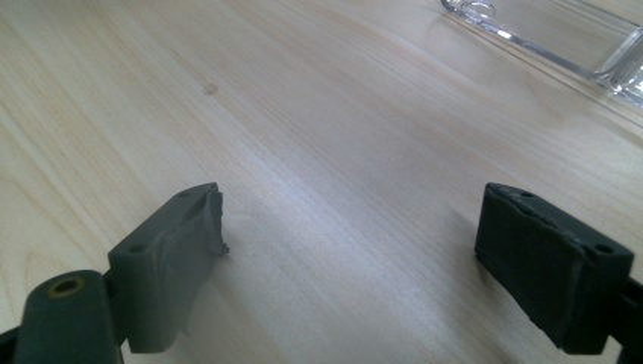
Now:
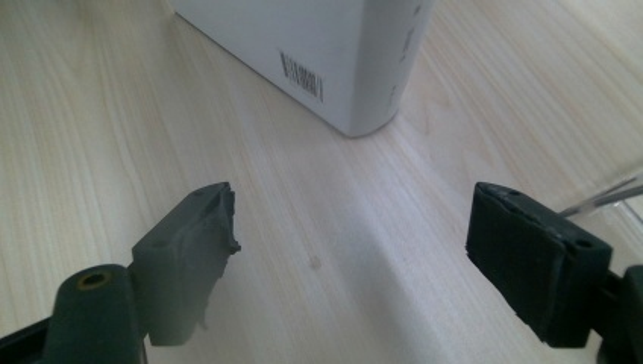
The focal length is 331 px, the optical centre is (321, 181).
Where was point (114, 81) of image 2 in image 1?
out of view
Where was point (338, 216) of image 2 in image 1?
[229, 48]
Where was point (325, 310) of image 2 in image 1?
[234, 127]
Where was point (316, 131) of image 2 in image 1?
out of view
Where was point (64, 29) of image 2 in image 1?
out of view
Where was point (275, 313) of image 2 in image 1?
[173, 146]
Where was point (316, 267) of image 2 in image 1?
[214, 94]
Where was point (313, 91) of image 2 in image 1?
out of view
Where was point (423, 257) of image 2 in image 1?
[331, 57]
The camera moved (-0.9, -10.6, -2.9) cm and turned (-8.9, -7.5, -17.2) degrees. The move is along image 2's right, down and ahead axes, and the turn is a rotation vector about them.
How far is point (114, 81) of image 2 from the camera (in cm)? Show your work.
Same point in image 1: out of view, so can't triangulate
Estimated depth ≈ 19.7 cm
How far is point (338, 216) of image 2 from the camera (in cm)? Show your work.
Same point in image 1: (229, 48)
Lens distortion: small
Corrected for the turn = (229, 48) rotated by (8.9, 7.5, 17.2) degrees = (322, -29)
Parallax in y = -29 - 216 = -245 px
Pixels from centre = -29 - 181 = -210 px
Depth = (focal length × move down - pixels from centre × move ahead) / parallax = (331 × (-10.6) - (-210) × (-2.9)) / (-245) = (-3508.6 - 609) / (-245) = -4117.6 / (-245) = 16.8 cm
